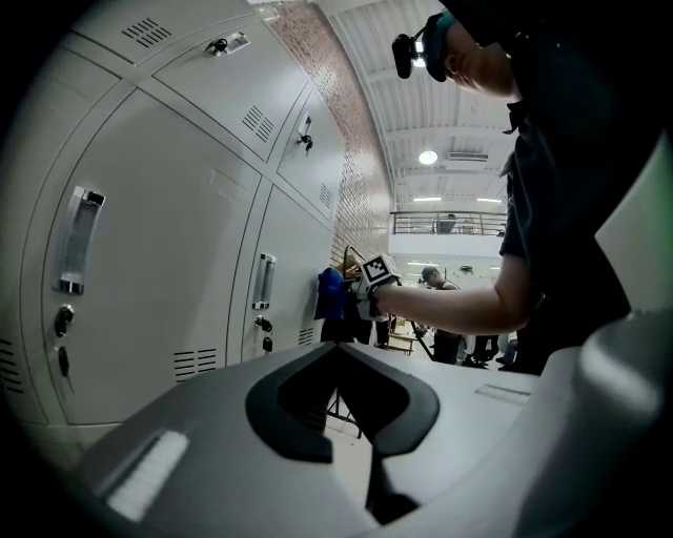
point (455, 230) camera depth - 159in
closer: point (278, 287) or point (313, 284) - point (278, 287)
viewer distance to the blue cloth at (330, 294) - 16in
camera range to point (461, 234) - 149in
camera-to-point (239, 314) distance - 10in
